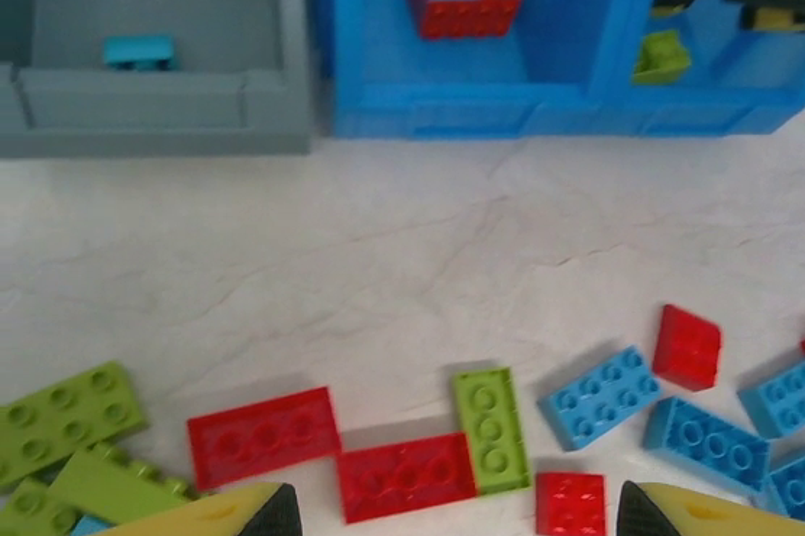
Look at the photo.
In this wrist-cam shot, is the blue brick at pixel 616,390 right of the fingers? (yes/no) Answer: yes
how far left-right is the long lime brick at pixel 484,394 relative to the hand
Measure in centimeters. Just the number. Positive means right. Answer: 1.5
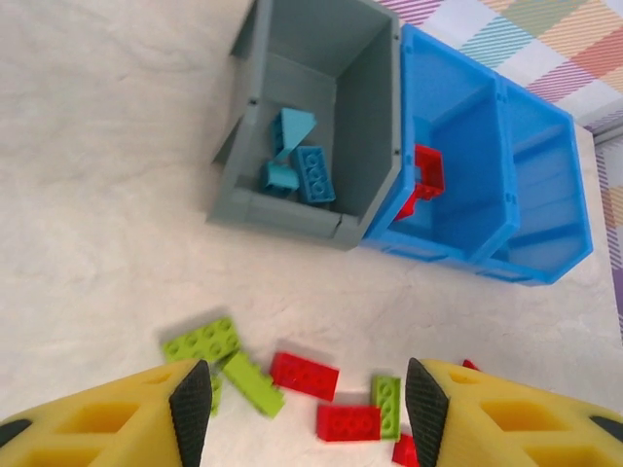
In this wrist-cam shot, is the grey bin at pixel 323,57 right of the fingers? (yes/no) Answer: yes
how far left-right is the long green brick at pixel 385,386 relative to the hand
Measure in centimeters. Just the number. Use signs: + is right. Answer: 8.6
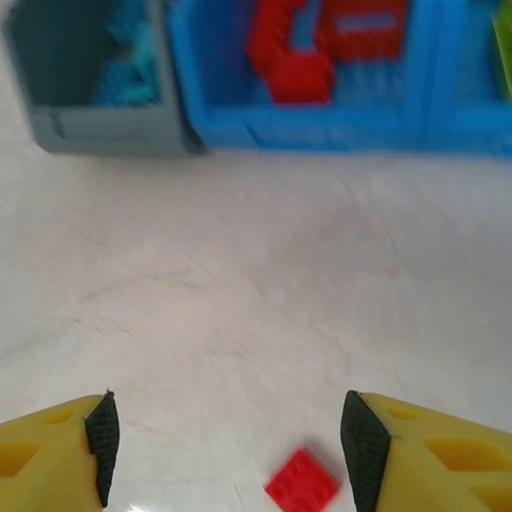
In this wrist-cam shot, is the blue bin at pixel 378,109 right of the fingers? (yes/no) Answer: yes
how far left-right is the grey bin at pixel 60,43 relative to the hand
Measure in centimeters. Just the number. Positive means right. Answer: -14.3
